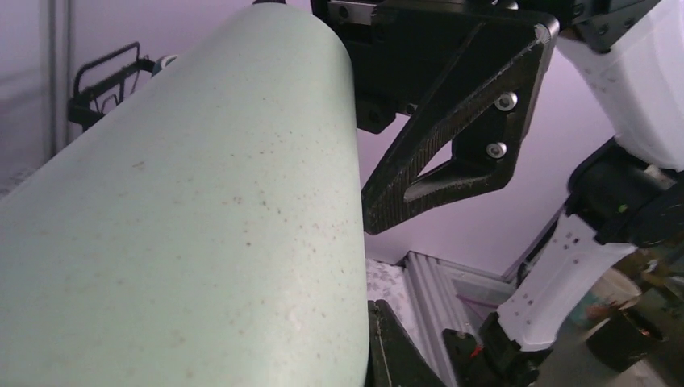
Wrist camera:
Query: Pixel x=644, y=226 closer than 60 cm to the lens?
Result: Yes.
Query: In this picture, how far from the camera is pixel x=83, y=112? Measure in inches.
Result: ~13.1 in.
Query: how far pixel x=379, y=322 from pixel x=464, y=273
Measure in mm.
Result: ~823 mm.
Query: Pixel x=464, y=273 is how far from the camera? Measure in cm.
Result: ~83.1 cm.
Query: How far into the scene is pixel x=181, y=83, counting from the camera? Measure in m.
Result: ~0.082 m.
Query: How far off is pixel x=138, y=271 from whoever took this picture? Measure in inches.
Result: ~1.8 in.
